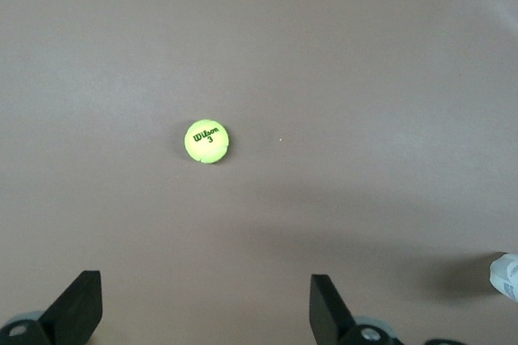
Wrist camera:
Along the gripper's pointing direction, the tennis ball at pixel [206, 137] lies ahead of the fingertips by 0.377 metres.
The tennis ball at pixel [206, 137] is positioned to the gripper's left.
